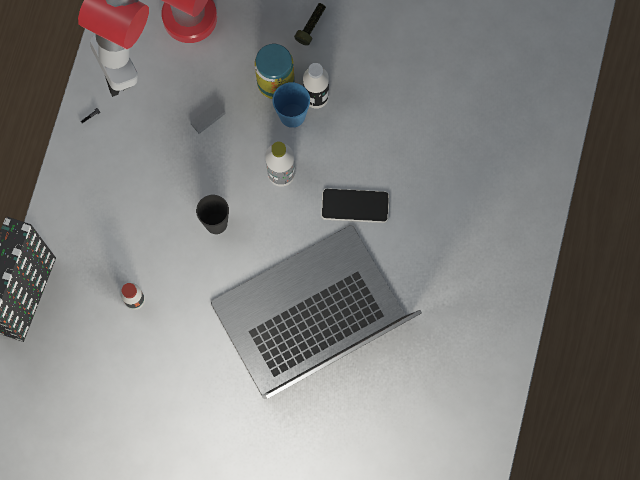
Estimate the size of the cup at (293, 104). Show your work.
True size ≈ 9.1 cm
Endpoints: (283, 84), (302, 122)
Size in pixels = √((302 - 283)² + (122 - 84)²) = 42 px
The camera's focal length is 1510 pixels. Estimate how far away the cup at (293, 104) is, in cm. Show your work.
Depth = focal length × true size / size in pixels = 1510 × 9.1 / 42 = 327.2 cm
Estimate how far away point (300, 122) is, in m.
3.251
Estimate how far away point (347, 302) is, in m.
3.166
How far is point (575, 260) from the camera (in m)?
4.051
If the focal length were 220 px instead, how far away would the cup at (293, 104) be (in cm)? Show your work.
Depth = focal length × true size / size in pixels = 220 × 9.1 / 42 = 47.7 cm
